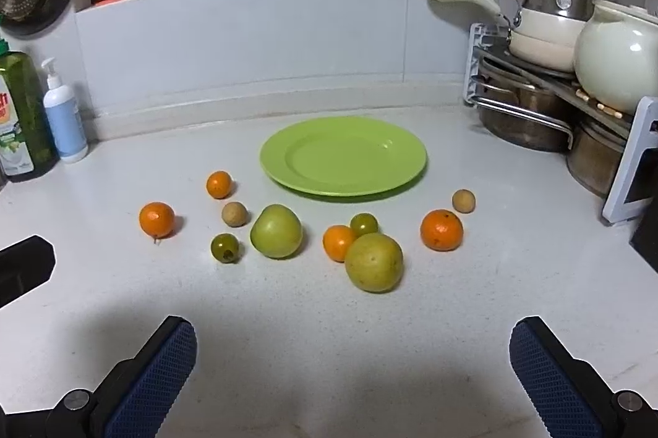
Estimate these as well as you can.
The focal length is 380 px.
Input: Before I do anything, I need to know how wide the yellow-green round fruit near <373, 261> is. Report lengths in centimeters. Round it.
Output: 5
Input: Planning a pinch grasp on the smaller orange near <442, 230>: how wide is it (centimeters)? Round it.
Output: 4
Input: Which object lies further away from the lens, the yellow-green round fruit near <373, 261> or the smaller orange near <442, 230>?
Output: smaller orange
